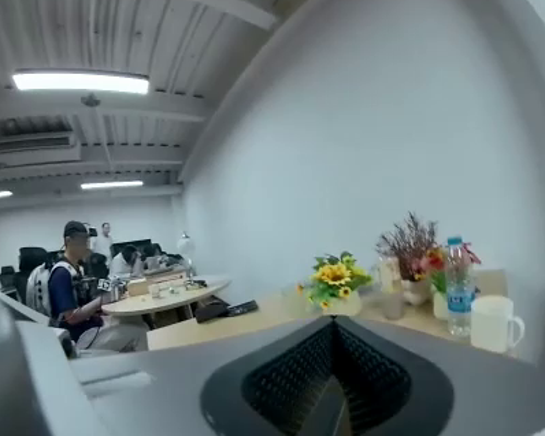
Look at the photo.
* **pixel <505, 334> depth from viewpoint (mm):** 170
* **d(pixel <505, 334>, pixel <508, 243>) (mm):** 555
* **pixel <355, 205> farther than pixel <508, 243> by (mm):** 587
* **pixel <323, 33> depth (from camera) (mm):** 1072
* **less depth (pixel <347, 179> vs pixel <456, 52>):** pixel <456, 52>
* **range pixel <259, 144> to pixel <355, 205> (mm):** 1046
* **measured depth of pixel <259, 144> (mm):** 1721
